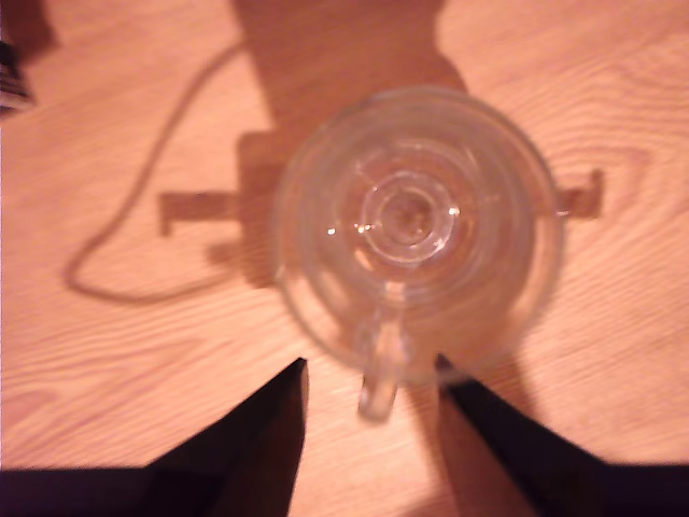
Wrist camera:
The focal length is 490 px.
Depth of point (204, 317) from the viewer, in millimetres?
Approx. 234 millimetres.
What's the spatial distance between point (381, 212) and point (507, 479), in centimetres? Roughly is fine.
Approx. 15 centimetres.
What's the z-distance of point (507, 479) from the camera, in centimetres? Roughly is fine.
Approx. 8 centimetres.
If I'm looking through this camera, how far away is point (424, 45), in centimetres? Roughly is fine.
Approx. 21 centimetres.
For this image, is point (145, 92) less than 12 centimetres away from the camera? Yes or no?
No.
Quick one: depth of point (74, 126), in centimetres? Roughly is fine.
Approx. 23 centimetres.
